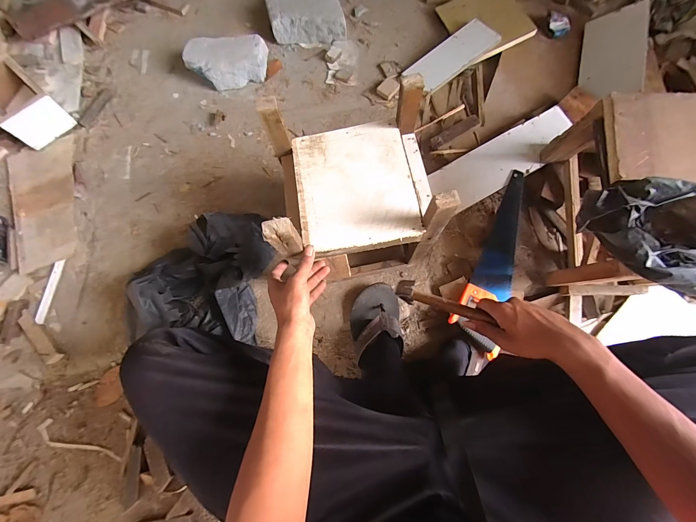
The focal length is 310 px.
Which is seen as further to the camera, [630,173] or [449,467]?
[630,173]

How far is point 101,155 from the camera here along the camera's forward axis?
821mm

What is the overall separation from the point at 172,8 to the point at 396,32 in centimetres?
68.7

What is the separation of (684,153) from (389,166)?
49.7cm

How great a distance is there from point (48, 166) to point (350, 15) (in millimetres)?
940

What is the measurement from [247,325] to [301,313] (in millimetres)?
321

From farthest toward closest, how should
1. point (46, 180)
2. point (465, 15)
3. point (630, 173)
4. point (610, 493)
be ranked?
point (465, 15)
point (46, 180)
point (630, 173)
point (610, 493)

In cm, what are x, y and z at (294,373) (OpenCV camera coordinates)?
(-6.8, 14.1, 38.6)

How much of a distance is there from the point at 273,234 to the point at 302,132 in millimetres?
539

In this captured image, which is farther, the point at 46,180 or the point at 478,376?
the point at 46,180

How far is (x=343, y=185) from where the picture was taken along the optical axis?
51.4 centimetres

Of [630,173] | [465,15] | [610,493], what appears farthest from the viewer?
[465,15]

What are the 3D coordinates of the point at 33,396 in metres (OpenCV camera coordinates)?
(-0.721, 0.310, 0.704)

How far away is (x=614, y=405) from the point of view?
330 mm

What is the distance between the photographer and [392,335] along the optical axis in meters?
0.69

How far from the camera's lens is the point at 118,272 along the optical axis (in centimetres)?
73.3

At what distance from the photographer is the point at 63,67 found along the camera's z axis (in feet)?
2.94

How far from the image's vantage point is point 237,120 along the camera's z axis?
84.0 cm

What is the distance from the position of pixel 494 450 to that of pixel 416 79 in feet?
1.98

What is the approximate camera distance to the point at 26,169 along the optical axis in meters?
0.81

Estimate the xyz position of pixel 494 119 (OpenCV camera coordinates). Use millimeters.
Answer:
(393, -377, 824)

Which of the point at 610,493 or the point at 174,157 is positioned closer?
the point at 610,493

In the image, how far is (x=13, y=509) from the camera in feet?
2.11
